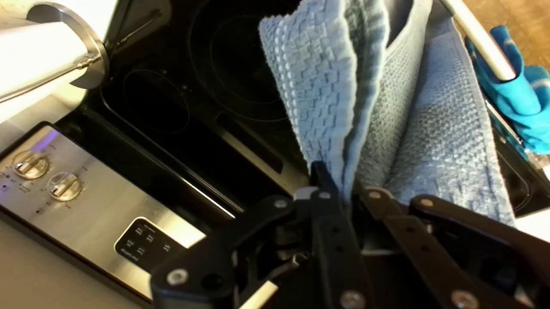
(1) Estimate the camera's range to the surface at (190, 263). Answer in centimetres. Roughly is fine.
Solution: About 9 centimetres.
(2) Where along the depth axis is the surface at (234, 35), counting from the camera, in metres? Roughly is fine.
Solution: About 0.50 metres.
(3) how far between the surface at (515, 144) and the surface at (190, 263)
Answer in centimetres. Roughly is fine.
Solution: Around 61 centimetres, point to point.
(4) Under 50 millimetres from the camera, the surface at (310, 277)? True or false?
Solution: false
